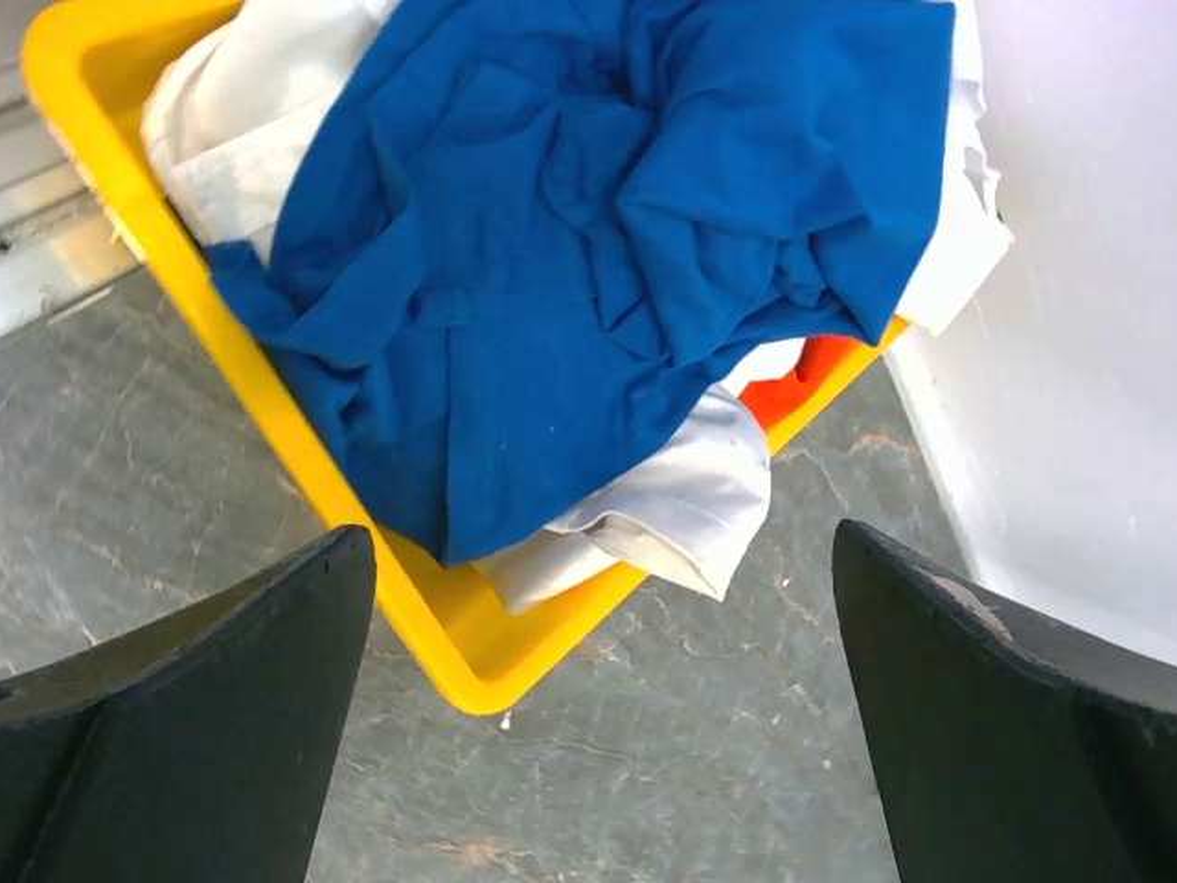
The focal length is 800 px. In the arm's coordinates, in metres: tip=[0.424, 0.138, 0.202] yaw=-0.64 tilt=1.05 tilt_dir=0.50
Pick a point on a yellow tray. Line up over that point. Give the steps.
Yellow tray: pixel (102, 45)
Spot straight below the gripper: (309, 507)
Gap right in the image: about -0.074 m
Gap up in the image: about 0.127 m
Image right, in the arm's axes = (cos(yaw), sin(yaw)) = (cos(-0.64), sin(-0.64)) = (0.802, -0.597)
Image up, in the arm's axes = (-sin(yaw), cos(yaw)) = (0.597, 0.802)
Move = gap right * image right + gap up * image up = -0.074 * (0.802, -0.597) + 0.127 * (0.597, 0.802) = (0.016, 0.146) m
Target = tip + move = (0.424, 0.138) + (0.016, 0.146) = (0.440, 0.284) m
Length of the move = sqrt(0.016^2 + 0.146^2) = 0.147 m
Already lined up (within 0.02 m)? 0.147 >= 0.02, so no
